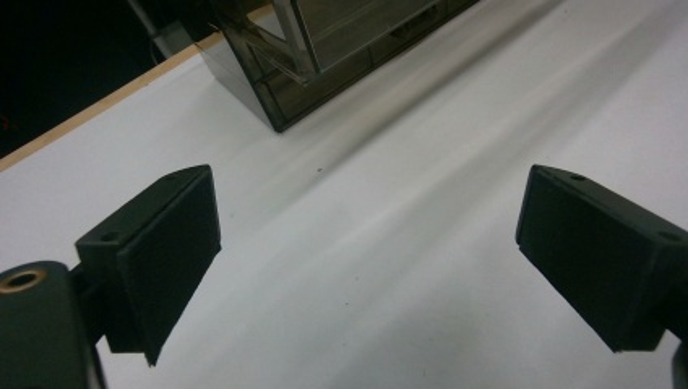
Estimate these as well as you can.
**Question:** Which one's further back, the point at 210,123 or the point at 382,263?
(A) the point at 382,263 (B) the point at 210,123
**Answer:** B

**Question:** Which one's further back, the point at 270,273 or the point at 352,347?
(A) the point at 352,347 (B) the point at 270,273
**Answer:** B

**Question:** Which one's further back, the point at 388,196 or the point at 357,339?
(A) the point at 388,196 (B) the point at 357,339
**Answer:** A

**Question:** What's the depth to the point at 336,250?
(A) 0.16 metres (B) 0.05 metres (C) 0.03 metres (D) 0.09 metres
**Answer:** A

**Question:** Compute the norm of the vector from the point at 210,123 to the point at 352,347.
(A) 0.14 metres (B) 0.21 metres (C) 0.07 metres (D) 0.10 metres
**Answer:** B

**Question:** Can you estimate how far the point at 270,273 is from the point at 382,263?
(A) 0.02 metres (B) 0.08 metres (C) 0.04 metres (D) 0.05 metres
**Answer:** D

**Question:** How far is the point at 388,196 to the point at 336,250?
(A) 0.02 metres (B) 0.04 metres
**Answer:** B

